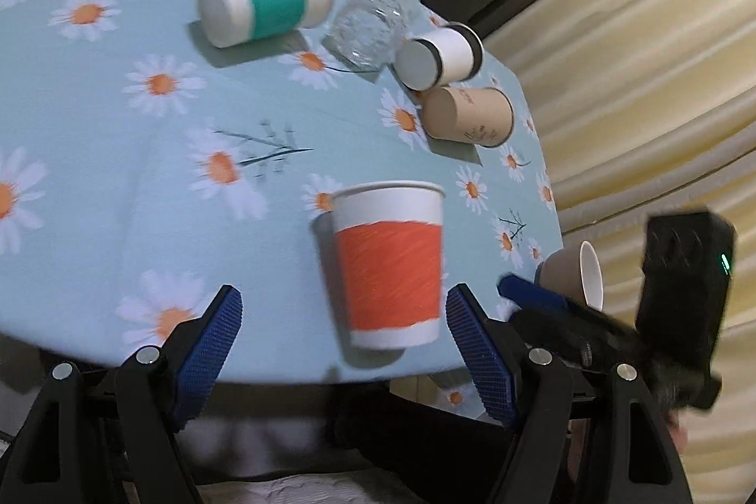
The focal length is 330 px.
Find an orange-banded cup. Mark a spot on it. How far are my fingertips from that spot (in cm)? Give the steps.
Where the fingertips would meet: pixel (346, 291), depth ≈ 13.1 cm
Orange-banded cup: pixel (387, 225), depth ≈ 17.5 cm
Ahead = object depth − fingertip depth = 17.5 − 13.1 = 4.4 cm
Right of the fingertips ≈ 2.2 cm
Down from the fingertips ≈ -2.4 cm
Distance = √(ahead² + right² + down²) = √(4.4² + 2.2² + (-2.4)²) = 5.5 cm
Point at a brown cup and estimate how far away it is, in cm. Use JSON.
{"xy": [476, 117], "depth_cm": 29.2}
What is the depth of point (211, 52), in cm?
21.6
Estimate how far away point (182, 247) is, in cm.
16.7
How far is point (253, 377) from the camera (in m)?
0.16
